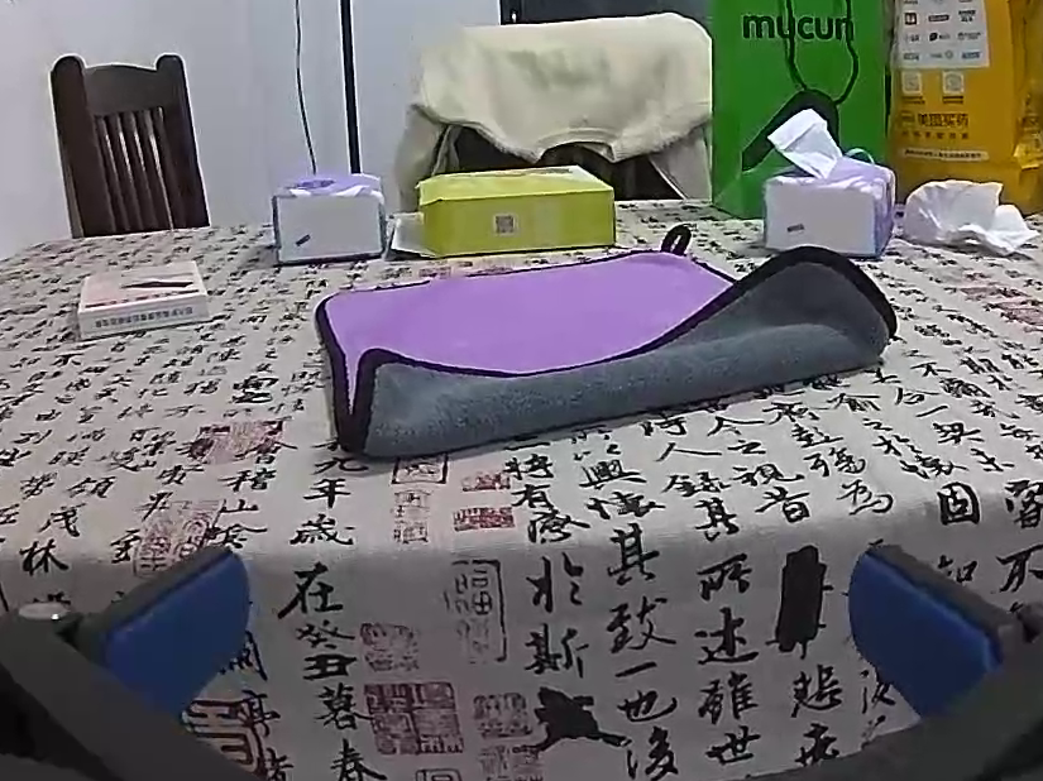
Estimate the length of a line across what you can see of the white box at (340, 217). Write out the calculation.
Real size: about 10.0 cm
Opposite edges: (273, 222), (384, 214)
Apparent size = sqrt((384 - 273)^2 + (222 - 214)^2) = 111 px
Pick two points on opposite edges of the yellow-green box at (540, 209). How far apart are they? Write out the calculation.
Real size: about 16.8 cm
Opposite edges: (423, 216), (614, 205)
Apparent size = sqrt((614 - 423)^2 + (216 - 205)^2) = 191 px
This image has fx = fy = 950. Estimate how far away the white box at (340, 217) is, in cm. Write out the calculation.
Distance from the camera = focal length * real size / apparent size = 950 * 10.0 / 111 = 85.6 cm
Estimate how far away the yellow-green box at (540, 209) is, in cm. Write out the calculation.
Distance from the camera = focal length * real size / apparent size = 950 * 16.8 / 191 = 83.6 cm
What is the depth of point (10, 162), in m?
0.996
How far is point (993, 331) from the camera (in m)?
0.539
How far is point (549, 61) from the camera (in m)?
1.752
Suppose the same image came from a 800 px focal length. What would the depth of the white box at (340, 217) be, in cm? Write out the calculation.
Distance from the camera = focal length * real size / apparent size = 800 * 10.0 / 111 = 72.1 cm
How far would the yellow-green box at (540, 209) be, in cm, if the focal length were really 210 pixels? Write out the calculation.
Distance from the camera = focal length * real size / apparent size = 210 * 16.8 / 191 = 18.5 cm
